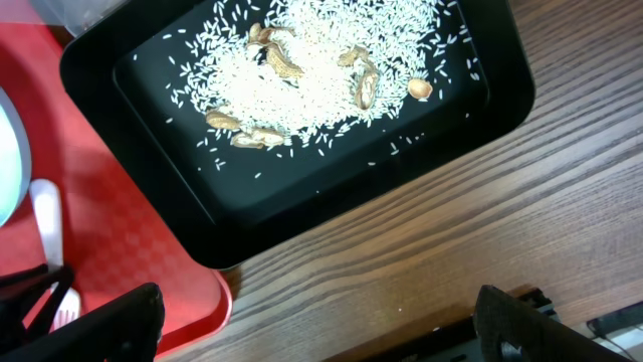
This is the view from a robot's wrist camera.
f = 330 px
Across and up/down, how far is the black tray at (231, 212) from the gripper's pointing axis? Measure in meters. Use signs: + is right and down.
-0.076, 0.071
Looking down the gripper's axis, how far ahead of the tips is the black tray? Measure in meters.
0.171
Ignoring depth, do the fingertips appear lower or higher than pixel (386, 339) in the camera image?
higher
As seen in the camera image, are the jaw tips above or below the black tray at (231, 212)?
below
